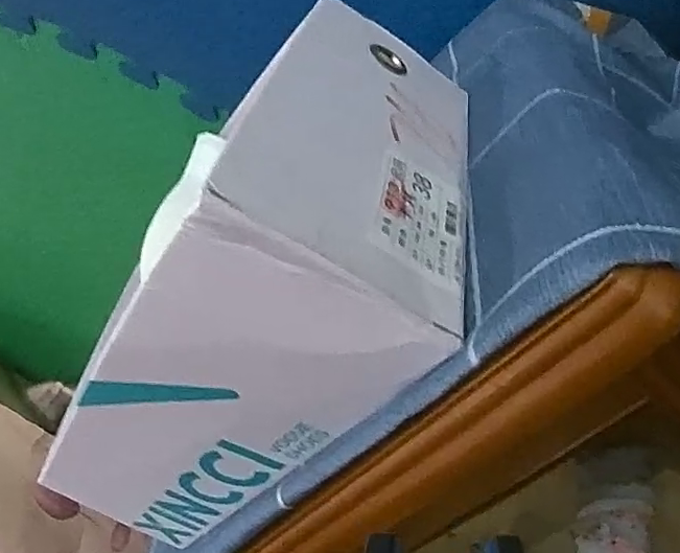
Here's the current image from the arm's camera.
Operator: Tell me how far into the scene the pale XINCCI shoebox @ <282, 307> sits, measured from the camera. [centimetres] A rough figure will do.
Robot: Depth: 24cm.
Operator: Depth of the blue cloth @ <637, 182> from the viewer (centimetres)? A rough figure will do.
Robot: It's about 22cm away.
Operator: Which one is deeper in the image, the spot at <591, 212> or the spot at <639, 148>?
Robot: Farther: the spot at <639, 148>
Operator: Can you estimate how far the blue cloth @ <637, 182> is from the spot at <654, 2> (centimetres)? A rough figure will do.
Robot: Just about 37cm.
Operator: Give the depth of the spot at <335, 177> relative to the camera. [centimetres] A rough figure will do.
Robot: That's 26cm.
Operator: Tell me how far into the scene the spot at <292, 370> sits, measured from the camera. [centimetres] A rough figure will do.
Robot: About 26cm.
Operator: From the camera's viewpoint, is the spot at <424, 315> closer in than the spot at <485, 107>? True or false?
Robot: true
